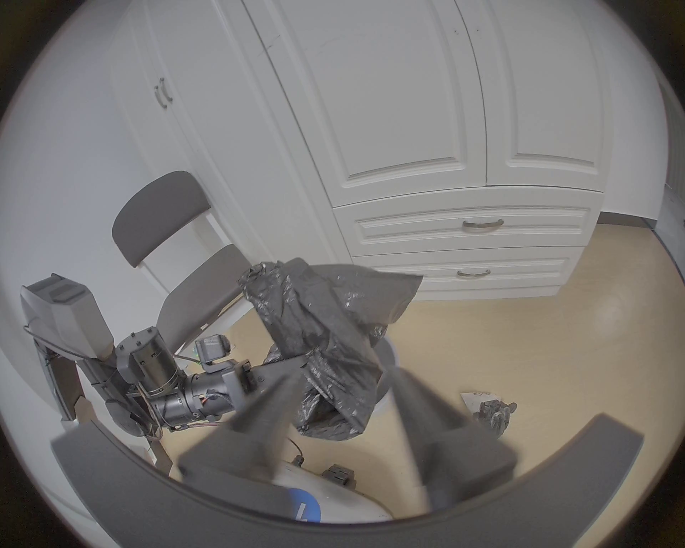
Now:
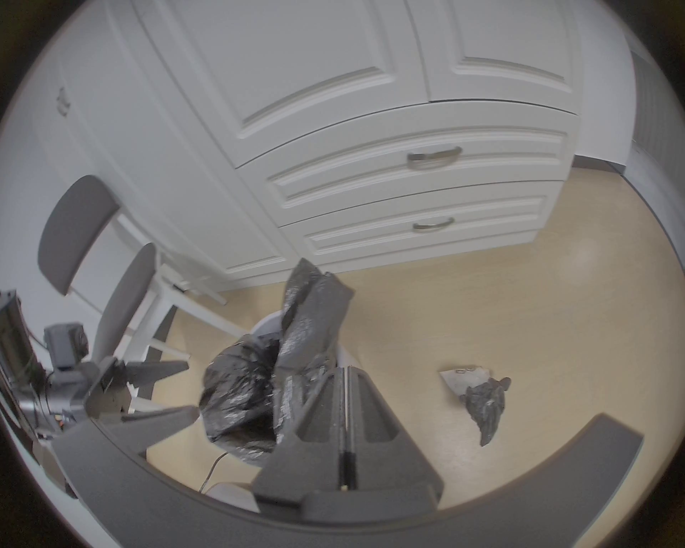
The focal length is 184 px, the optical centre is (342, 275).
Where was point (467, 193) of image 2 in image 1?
[503, 253]
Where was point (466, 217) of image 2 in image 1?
[500, 271]
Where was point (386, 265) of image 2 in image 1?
[428, 300]
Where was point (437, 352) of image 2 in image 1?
[461, 377]
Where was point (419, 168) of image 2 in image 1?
[469, 231]
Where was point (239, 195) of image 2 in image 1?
[328, 226]
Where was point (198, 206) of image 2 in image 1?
[288, 226]
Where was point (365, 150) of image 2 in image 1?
[433, 214]
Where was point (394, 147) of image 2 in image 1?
[454, 216]
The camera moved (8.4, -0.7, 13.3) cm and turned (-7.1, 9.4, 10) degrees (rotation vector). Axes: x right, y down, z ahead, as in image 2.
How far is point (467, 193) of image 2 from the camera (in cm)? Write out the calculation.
Same point in image 1: (503, 253)
Lens distortion: too large to triangulate
Depth by eye ≈ 35.9 cm
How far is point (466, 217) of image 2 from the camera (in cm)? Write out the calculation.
Same point in image 1: (500, 271)
Lens distortion: too large to triangulate
Depth by eye ≈ 41.3 cm
